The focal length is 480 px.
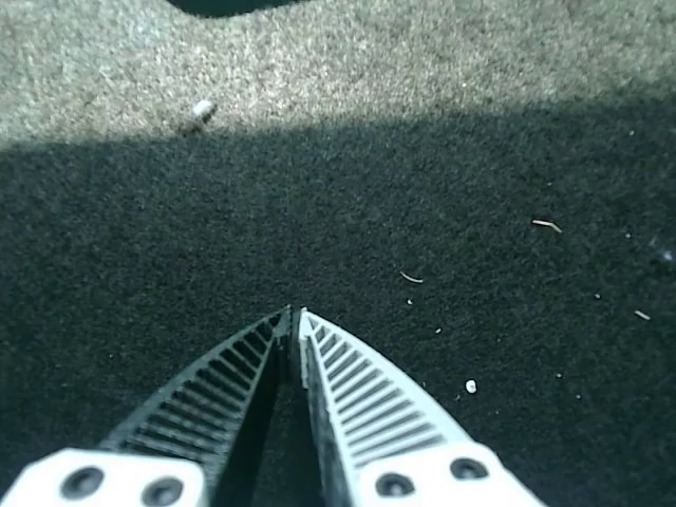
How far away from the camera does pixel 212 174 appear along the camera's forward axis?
13.7 cm

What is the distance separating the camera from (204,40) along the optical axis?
0.137m

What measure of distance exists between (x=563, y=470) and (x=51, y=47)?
187 mm

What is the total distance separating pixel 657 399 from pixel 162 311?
14.0 centimetres

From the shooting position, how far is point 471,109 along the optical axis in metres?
0.133

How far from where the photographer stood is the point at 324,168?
0.136 metres

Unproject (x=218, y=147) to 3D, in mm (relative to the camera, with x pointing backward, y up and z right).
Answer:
(-137, 29, -31)

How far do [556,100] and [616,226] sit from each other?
1.50 inches

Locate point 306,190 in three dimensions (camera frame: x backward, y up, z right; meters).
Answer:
(-0.136, 0.016, -0.006)

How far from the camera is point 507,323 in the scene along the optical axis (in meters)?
0.133

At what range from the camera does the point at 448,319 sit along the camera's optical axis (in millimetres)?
134

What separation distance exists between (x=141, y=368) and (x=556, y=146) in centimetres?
13.2

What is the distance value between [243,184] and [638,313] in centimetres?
11.5

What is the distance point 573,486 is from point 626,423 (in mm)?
23

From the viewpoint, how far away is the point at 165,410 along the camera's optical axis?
0.090 meters

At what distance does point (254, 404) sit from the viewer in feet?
0.326

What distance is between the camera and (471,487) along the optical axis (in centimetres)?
7.0

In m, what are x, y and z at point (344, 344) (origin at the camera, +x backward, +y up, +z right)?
(-0.111, -0.023, 0.004)
